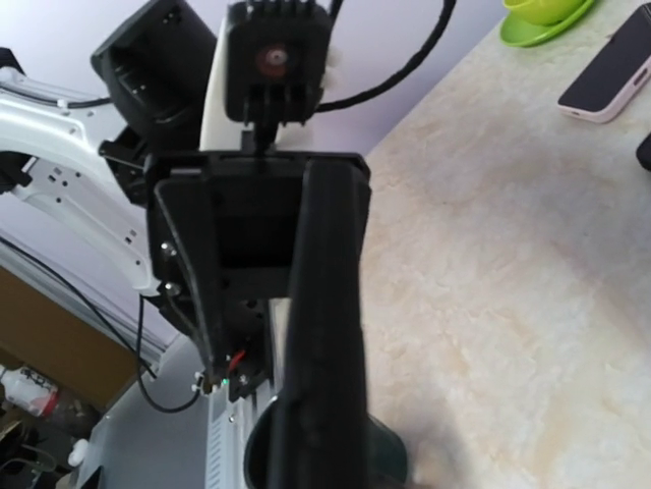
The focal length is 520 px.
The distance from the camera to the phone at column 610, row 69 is 41.9 centimetres.
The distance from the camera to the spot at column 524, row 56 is 58.1 centimetres.
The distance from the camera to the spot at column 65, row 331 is 141.0 centimetres.
